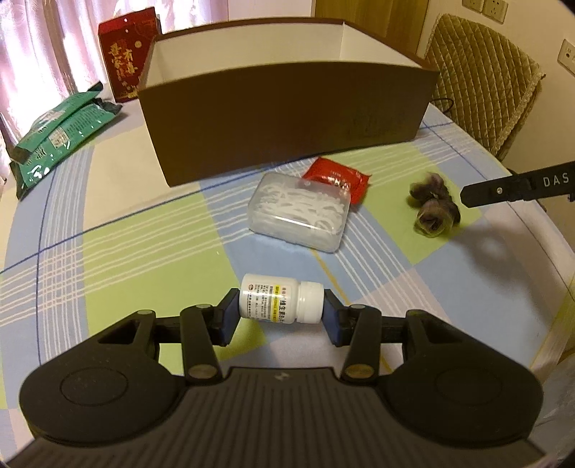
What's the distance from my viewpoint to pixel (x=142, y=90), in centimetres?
17.5cm

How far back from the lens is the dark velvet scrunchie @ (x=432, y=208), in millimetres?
218mm

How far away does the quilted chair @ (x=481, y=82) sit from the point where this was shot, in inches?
22.1in

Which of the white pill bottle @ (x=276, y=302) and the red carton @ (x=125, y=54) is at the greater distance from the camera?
the red carton

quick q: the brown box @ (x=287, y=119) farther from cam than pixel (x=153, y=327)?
yes

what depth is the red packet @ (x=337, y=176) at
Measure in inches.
10.2in

